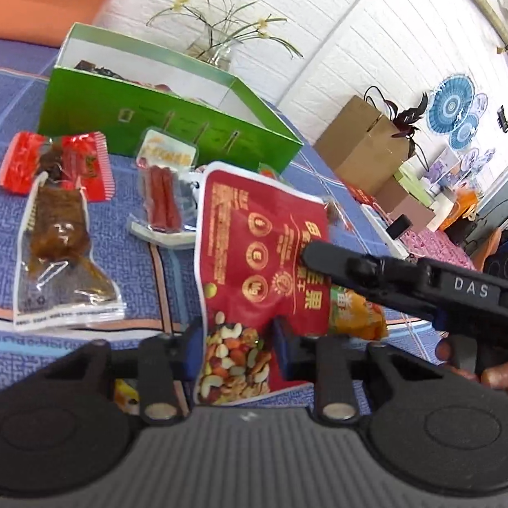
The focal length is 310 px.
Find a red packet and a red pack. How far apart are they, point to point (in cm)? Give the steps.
Red packet: pixel (254, 227), depth ≈ 16.2 cm
Red pack: pixel (77, 160), depth ≈ 19.7 cm
Offset in the image plane ≈ 14.5 cm
Depth offset = 19.7 − 16.2 = 3.5 cm
Straight-line distance = √(offset in the image plane² + depth offset²) = √(14.5² + 3.5²) = 14.9 cm
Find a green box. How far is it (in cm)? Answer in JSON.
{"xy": [238, 131], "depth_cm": 28.5}
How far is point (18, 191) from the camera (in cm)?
15.4
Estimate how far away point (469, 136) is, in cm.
116.6
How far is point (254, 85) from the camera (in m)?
0.764
